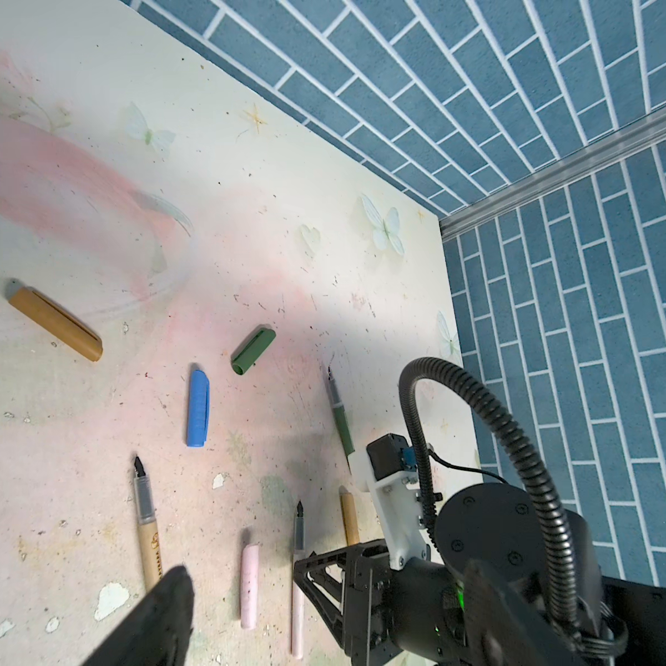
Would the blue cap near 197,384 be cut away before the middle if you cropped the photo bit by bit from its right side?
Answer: no
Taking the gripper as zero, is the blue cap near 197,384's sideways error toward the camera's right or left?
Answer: left
